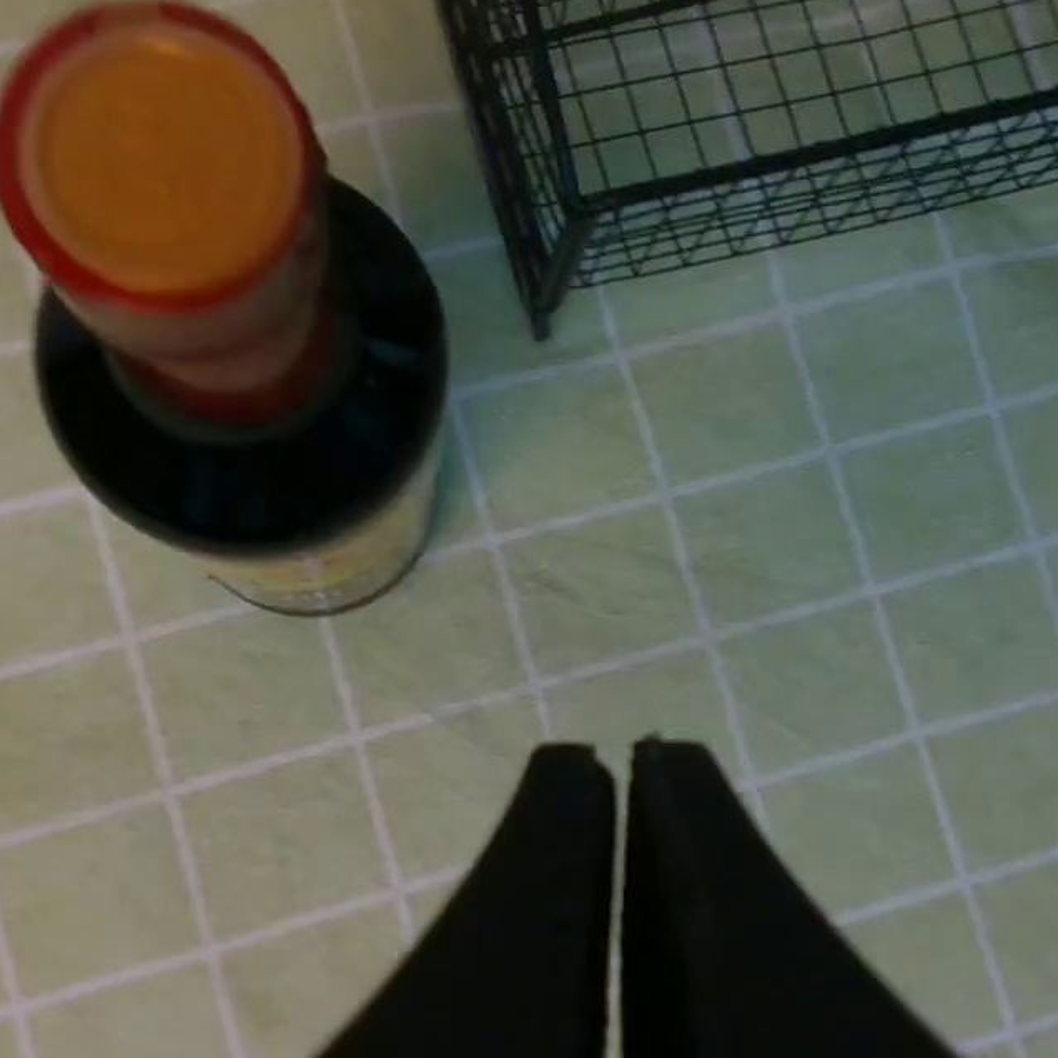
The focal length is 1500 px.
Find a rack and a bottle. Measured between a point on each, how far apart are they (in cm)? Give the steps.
Rack: pixel (794, 49), depth ≈ 42.3 cm
Bottle: pixel (240, 315), depth ≈ 15.0 cm
Gap across the image ≈ 13.9 cm
Depth gap = 42.3 − 15.0 = 27.3 cm
Total distance = √(gap across the image² + depth gap²) = √(13.9² + 27.3²) = 30.6 cm
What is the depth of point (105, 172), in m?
0.141
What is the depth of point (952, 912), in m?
0.394
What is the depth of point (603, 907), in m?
0.090
